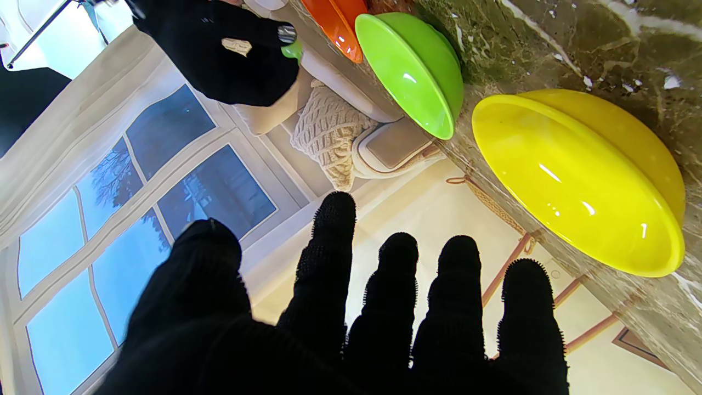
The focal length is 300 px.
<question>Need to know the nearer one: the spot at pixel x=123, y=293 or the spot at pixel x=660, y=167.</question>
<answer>the spot at pixel x=660, y=167</answer>
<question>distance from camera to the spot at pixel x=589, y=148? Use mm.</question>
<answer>approximately 200 millimetres</answer>
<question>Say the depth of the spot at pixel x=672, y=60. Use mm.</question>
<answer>approximately 132 millimetres</answer>
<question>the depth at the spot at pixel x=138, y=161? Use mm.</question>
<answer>approximately 742 millimetres</answer>
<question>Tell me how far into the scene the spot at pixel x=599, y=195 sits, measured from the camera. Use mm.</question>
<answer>approximately 214 millimetres</answer>
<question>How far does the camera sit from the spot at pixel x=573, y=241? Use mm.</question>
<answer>approximately 231 millimetres</answer>
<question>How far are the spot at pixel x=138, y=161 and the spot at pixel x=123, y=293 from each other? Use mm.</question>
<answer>approximately 318 millimetres</answer>
